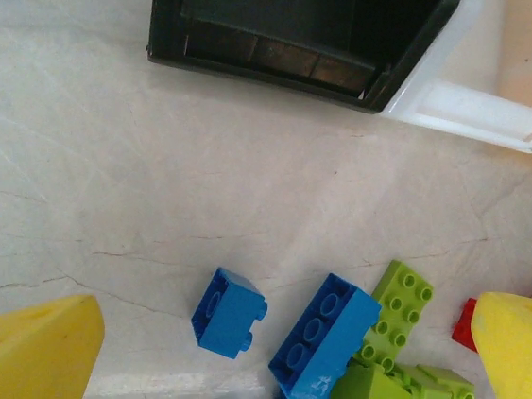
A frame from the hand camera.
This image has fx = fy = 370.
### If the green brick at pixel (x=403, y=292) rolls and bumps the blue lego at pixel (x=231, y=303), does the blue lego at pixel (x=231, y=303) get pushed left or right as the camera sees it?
left

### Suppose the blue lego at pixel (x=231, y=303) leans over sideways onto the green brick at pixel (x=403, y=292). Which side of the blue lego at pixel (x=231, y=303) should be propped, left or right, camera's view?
right

